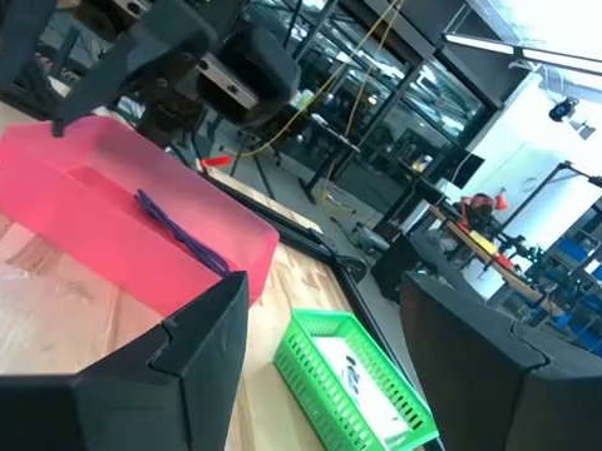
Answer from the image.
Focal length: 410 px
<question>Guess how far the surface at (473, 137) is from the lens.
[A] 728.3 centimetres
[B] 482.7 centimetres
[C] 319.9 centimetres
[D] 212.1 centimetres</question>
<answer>B</answer>
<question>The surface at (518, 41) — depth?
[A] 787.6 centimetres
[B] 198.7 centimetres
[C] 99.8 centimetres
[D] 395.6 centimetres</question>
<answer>D</answer>
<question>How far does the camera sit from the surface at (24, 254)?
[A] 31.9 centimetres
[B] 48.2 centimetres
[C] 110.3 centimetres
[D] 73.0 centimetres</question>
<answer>A</answer>
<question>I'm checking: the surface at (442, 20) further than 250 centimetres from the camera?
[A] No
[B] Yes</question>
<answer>B</answer>
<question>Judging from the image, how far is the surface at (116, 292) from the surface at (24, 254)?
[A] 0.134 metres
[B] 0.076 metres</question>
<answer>B</answer>
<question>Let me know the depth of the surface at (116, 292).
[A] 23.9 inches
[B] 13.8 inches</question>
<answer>B</answer>
